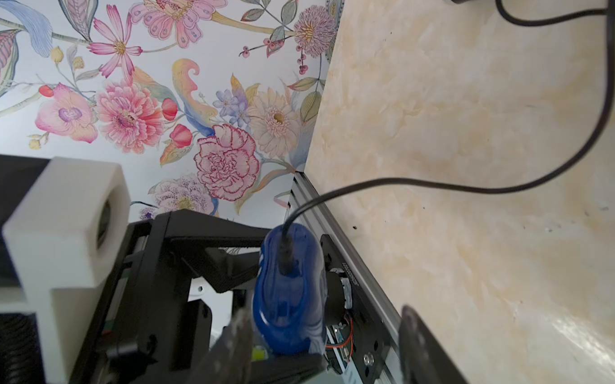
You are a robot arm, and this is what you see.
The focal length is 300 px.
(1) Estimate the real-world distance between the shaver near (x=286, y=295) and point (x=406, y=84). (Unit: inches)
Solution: 11.3 in
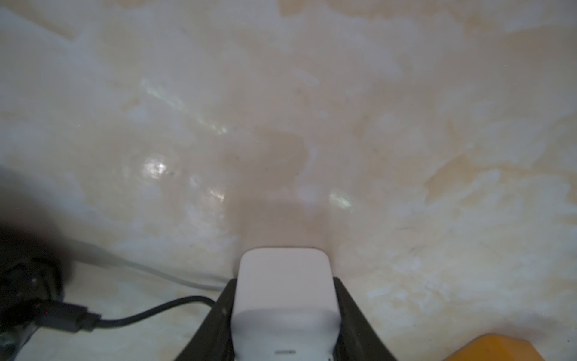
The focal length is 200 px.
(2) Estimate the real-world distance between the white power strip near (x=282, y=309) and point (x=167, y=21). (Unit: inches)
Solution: 3.3 in
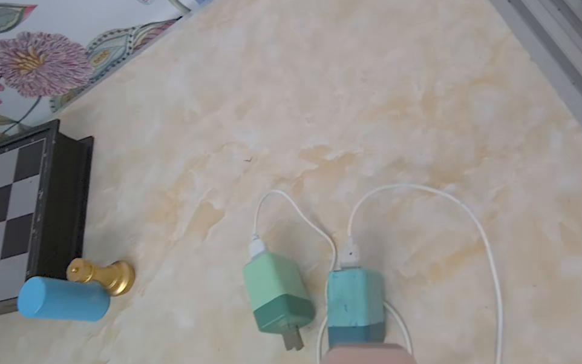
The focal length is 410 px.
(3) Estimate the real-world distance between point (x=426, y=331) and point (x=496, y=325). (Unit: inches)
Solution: 1.8 in
